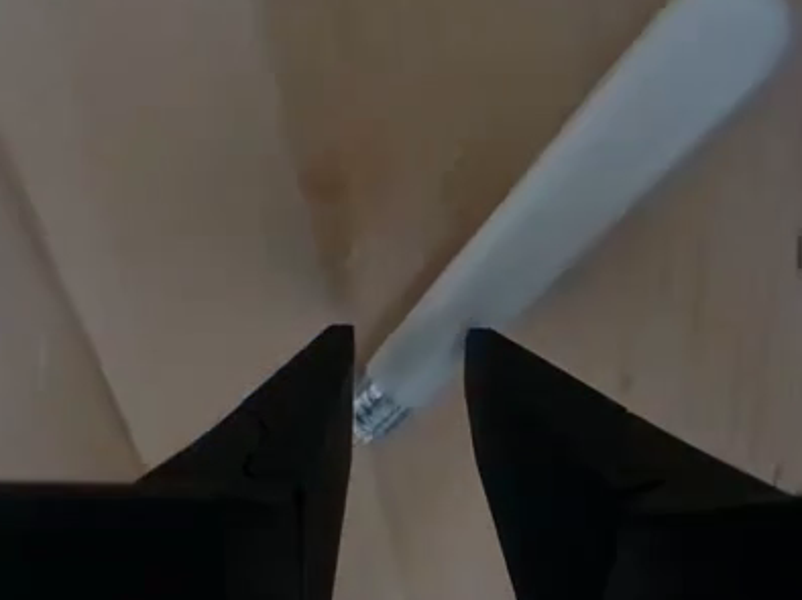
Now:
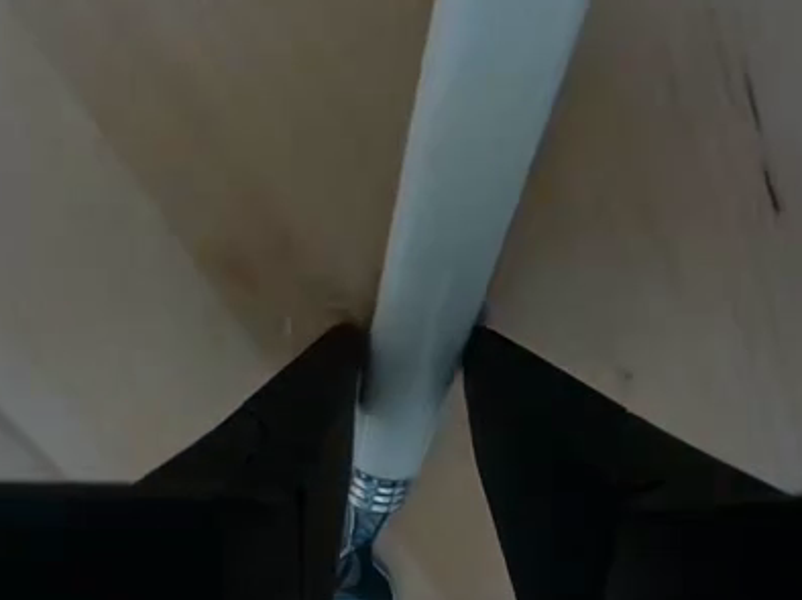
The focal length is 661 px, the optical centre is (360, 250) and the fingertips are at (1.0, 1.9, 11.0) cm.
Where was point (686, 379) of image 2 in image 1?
[665, 390]
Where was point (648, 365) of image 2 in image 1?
[639, 370]
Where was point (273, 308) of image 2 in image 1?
[352, 236]
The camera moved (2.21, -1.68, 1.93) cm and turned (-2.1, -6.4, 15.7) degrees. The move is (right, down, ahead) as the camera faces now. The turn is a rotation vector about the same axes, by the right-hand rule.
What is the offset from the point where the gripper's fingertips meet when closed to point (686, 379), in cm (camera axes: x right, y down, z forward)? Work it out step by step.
In image 1: (665, 390)
Lens distortion: small
Corrected for the turn = (665, 390) rotated by (2.1, 6.4, -15.7) degrees = (783, 270)
Shift in y = 270 - 379 = -109 px
Pixels from centre = 270 - 250 = 20 px
Depth = (focal length * move down - pixels from centre * move ahead) / shift = (661 * (-1.68) - 20 * 1.93) / (-109) = (-1110.48 - 38.6) / (-109) = -1149.08 / (-109) = 10.5 cm
Right of the camera = (x - centre x) * depth / focal length = (686 - 360) * 10.5 / 661 = 5.2 cm
Down from the camera = (y - centre y) * depth / focal length = (379 - 250) * 10.5 / 661 = 2.0 cm
From the fingertips = (right, down, depth) - fingertips = (5.2, 2.0, 10.5) - (1.0, 1.9, 11.0) = (4.2, 0.1, -0.5) cm
Between the fingers? maybe
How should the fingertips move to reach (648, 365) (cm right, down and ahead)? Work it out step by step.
In image 1: (639, 370)
Lens distortion: small
Corrected for the turn = (639, 370) rotated by (2.1, 6.4, -15.7) degrees = (749, 257)
Shift in y = 257 - 365 = -108 px
Pixels from centre = 257 - 250 = 7 px
Depth = (focal length * move down - pixels from centre * move ahead) / shift = (661 * (-1.68) - 7 * 1.93) / (-108) = (-1110.48 - 13.51) / (-108) = -1123.99 / (-108) = 10.4 cm
Right of the camera = (x - centre x) * depth / focal length = (648 - 360) * 10.4 / 661 = 4.5 cm
Down from the camera = (y - centre y) * depth / focal length = (365 - 250) * 10.4 / 661 = 1.8 cm
From the fingertips = (right, down, depth) - fingertips = (4.5, 1.8, 10.4) - (1.0, 1.9, 11.0) = (3.5, -0.1, -0.6) cm
Between the fingers? maybe
